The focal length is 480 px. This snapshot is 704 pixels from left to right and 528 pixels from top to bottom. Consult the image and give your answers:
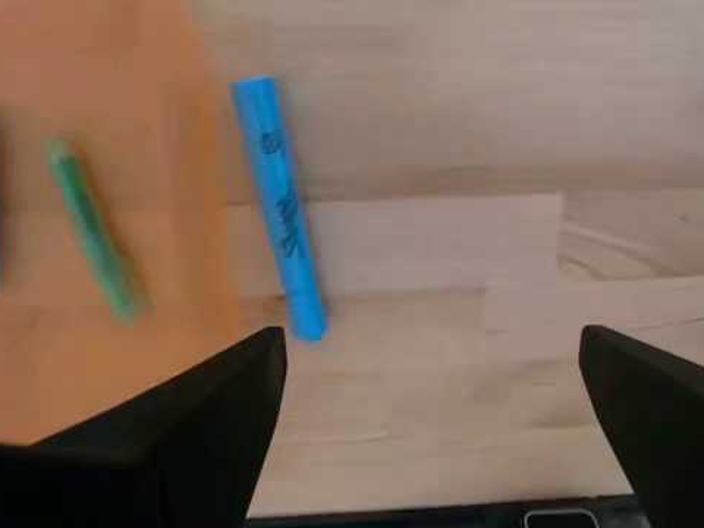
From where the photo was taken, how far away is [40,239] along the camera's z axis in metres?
0.234

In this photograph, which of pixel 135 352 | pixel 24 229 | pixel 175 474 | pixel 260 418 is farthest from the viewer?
pixel 135 352

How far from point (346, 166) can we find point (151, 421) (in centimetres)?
16.6

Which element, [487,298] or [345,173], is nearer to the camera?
[345,173]

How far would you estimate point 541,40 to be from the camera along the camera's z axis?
0.629ft

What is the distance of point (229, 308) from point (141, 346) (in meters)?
0.052

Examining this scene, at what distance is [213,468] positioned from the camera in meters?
0.074

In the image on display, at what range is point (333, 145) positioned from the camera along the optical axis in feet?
0.698

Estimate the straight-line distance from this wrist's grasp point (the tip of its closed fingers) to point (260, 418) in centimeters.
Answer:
4.2

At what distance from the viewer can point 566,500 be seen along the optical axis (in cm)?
28.9

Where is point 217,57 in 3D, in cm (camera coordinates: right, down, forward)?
(-5.5, -8.5, 20.1)

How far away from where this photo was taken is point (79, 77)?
0.675 feet

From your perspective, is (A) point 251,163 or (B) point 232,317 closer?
(A) point 251,163

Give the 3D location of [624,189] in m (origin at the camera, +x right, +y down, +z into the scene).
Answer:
(0.130, -0.035, 0.215)

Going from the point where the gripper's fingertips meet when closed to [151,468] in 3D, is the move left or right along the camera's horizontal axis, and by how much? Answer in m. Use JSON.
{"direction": "left", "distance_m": 0.044}

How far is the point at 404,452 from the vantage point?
28.2 cm

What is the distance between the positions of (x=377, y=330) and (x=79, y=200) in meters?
0.152

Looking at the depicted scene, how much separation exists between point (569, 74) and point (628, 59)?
26mm

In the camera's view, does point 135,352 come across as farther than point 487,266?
Yes

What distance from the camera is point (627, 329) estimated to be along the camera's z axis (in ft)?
0.798

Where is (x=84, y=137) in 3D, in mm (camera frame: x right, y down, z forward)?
(-115, -55, 215)

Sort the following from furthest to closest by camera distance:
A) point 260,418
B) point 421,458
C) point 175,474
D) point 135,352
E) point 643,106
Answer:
point 421,458 → point 135,352 → point 643,106 → point 260,418 → point 175,474

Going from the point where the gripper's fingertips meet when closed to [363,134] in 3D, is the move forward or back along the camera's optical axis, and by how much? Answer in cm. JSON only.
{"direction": "forward", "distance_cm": 10.2}

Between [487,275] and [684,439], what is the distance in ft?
0.548

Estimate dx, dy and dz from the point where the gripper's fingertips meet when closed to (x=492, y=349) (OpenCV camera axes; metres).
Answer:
(0.056, 0.027, 0.144)

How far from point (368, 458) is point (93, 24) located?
25.5 cm

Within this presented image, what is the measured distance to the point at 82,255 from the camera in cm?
23.6
